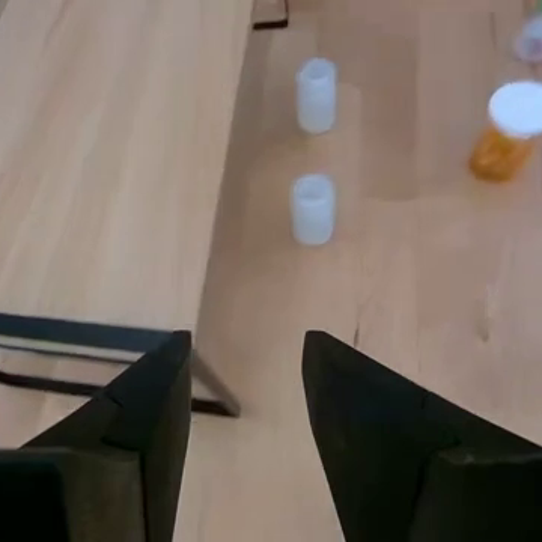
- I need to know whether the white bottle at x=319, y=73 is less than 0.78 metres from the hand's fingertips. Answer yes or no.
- Yes
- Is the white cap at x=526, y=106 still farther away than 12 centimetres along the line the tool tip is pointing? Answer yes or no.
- Yes
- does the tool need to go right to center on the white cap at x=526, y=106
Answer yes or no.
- Yes
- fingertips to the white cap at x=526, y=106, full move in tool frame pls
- 0.218 metres right, then 0.052 metres up, then 0.265 metres forward
